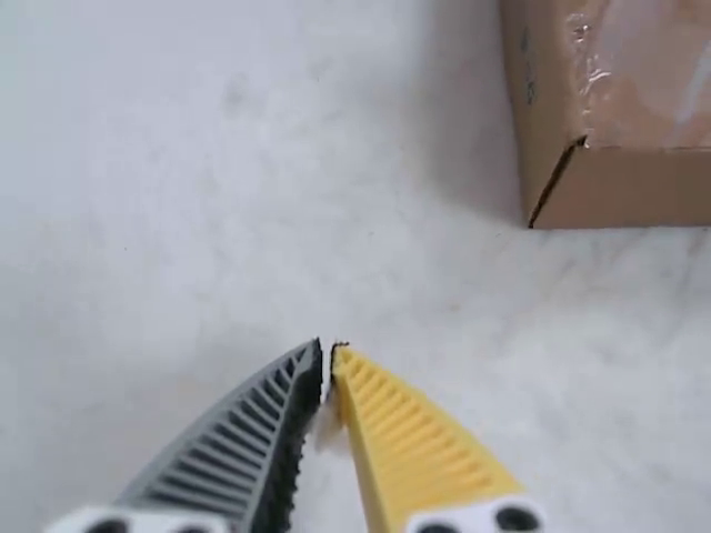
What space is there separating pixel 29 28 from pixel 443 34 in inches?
7.69

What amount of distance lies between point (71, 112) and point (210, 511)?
0.652ft

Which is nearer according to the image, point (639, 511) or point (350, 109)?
point (639, 511)

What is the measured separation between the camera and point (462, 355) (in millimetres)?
161

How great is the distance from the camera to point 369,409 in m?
0.109

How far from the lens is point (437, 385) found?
0.521 feet

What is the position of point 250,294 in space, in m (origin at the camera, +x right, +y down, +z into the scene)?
(-0.038, 0.009, 0.176)

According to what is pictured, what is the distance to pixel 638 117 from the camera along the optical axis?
12.9 cm

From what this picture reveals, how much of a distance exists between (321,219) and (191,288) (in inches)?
2.08

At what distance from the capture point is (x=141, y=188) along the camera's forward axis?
0.647ft

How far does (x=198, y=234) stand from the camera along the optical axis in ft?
0.614

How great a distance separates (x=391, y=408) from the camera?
0.108 meters

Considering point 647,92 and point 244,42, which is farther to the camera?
point 244,42

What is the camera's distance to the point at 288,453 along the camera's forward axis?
0.325 ft

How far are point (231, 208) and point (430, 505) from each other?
138 millimetres

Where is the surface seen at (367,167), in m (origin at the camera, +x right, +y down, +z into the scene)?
(0.004, -0.039, 0.191)
